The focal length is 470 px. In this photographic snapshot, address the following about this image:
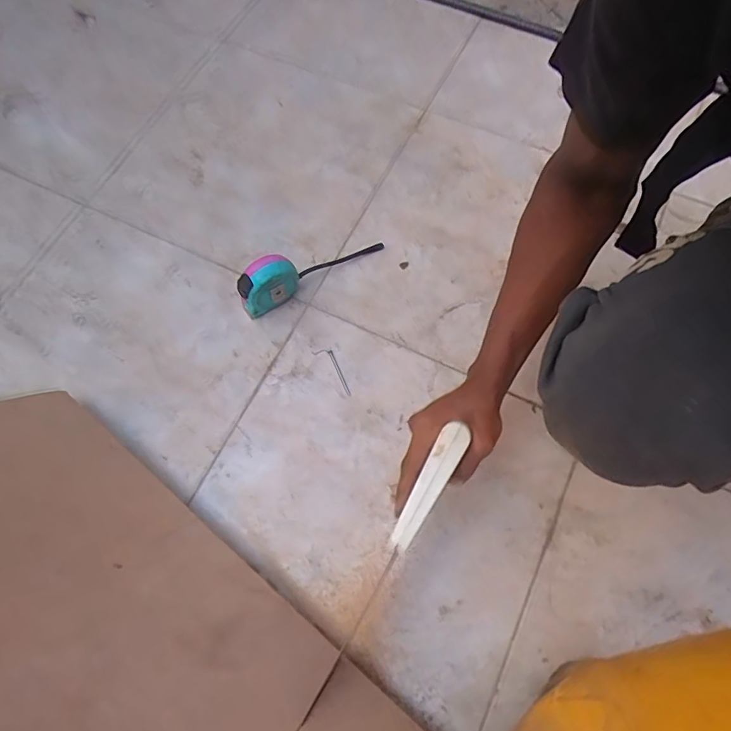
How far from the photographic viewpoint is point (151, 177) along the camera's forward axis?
0.749m

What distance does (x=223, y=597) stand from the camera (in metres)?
0.461

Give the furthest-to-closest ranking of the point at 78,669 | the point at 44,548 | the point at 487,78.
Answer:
the point at 487,78
the point at 44,548
the point at 78,669

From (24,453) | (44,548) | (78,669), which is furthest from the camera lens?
(24,453)

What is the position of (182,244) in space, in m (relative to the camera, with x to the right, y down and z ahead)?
(-0.272, -0.180, 0.697)

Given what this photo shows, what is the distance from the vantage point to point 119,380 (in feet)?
2.077

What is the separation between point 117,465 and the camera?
53.9 cm

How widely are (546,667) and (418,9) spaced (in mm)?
1055

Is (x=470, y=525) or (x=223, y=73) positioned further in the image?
(x=223, y=73)

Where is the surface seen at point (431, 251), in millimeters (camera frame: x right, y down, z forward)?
(98, -168, 690)

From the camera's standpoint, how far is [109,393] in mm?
624

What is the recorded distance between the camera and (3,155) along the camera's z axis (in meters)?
0.799

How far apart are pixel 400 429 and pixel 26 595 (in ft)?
1.308

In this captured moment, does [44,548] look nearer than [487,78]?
Yes

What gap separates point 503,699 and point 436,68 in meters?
0.935

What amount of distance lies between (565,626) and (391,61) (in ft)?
3.003

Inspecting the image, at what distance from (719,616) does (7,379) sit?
90.4 cm

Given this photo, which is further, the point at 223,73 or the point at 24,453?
the point at 223,73

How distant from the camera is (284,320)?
0.654 meters

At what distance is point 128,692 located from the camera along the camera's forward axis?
1.161 feet

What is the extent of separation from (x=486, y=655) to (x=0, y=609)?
45.1 centimetres

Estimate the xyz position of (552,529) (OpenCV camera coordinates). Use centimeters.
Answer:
(21.7, 19.1, 54.6)

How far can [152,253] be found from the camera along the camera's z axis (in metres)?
0.701
